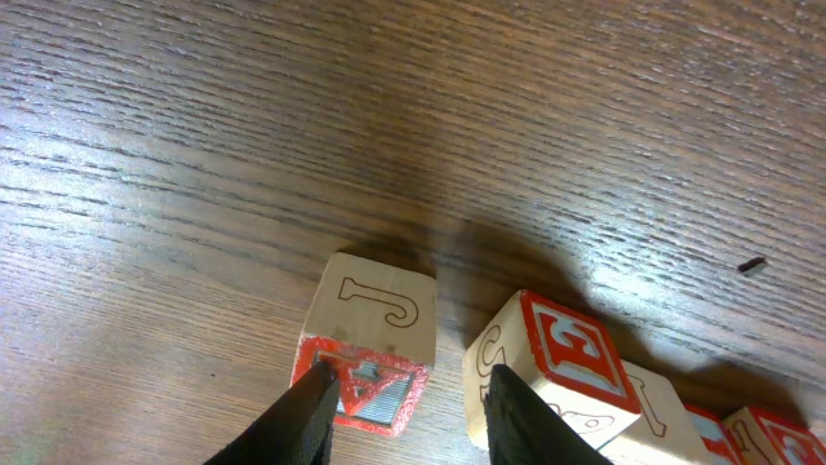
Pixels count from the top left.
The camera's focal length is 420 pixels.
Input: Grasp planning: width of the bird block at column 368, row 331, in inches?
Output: 1.2 inches
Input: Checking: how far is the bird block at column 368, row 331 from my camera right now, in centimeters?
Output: 9.3 centimeters
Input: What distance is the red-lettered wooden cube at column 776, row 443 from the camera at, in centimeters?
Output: 12.3 centimeters
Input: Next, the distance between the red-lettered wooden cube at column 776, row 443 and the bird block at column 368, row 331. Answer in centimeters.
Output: 12.8 centimeters
